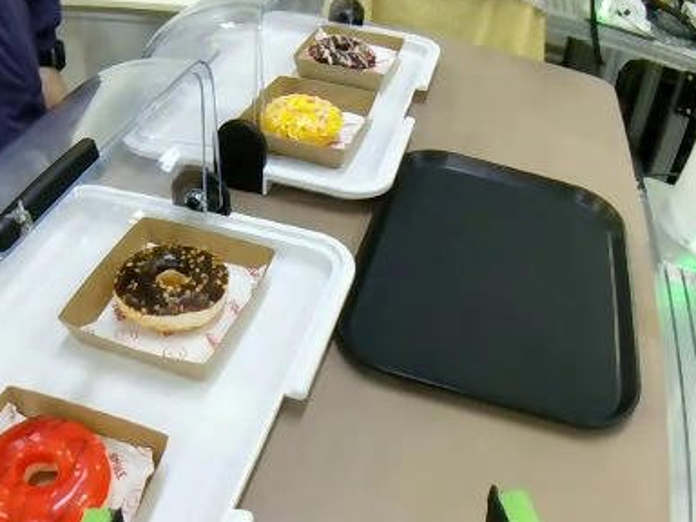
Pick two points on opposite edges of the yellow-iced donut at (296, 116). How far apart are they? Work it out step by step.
Physical span ≈ 9.1 cm
Edge pixels: (262, 110), (341, 126)
Span in the image = √((341 − 262)² + (126 − 110)²) = 81 px
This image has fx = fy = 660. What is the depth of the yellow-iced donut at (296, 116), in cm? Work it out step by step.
Distance from the camera = focal length × physical span / span in the image = 660 × 9.1 / 81 = 74.1 cm
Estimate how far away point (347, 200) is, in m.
0.667
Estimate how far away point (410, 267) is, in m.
0.593
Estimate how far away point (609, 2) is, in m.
1.463
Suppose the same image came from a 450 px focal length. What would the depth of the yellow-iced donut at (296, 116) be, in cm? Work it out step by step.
Distance from the camera = focal length × physical span / span in the image = 450 × 9.1 / 81 = 50.6 cm
